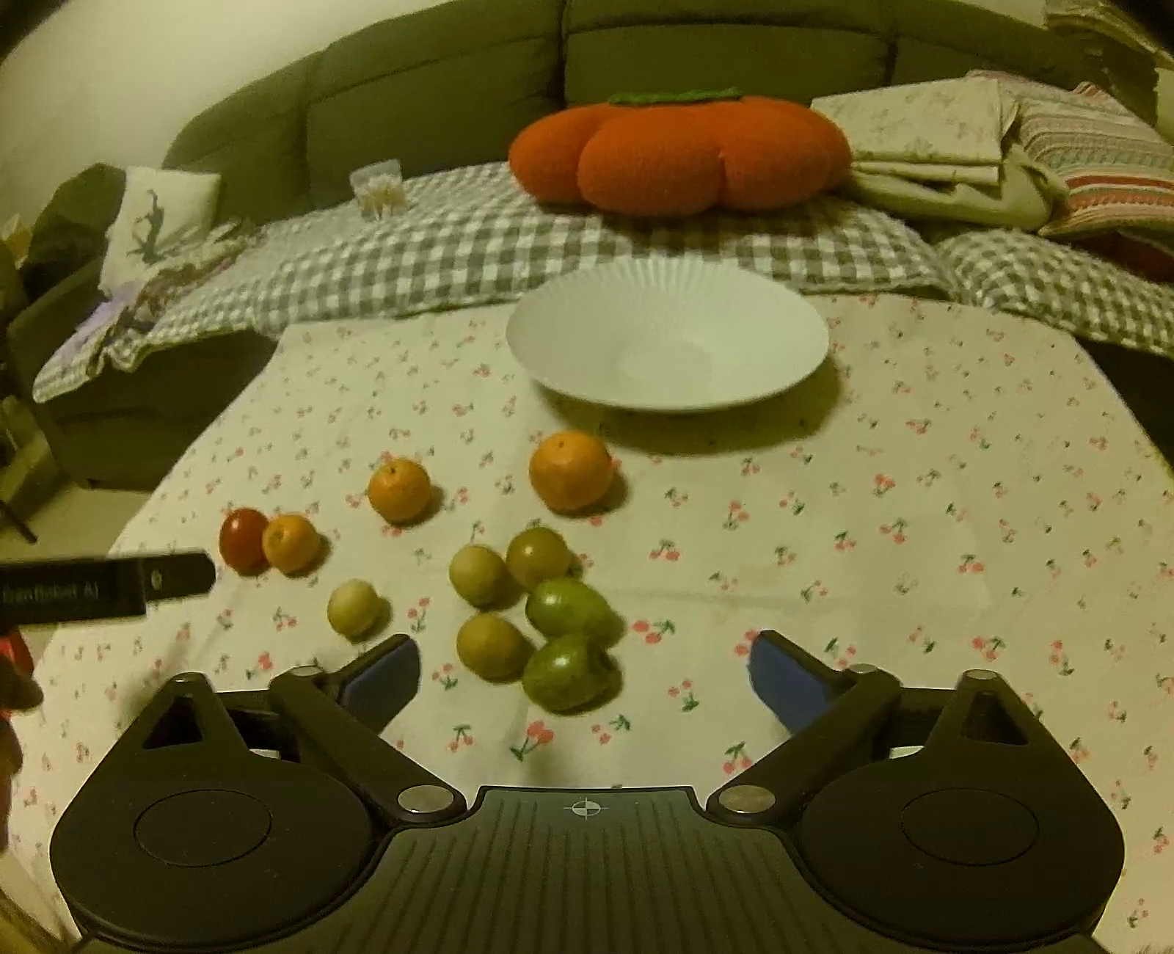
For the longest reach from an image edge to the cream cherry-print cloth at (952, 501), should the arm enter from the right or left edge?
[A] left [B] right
A
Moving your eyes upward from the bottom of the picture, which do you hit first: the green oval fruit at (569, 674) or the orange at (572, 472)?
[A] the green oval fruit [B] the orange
A
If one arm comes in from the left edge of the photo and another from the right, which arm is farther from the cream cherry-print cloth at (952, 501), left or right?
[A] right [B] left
B
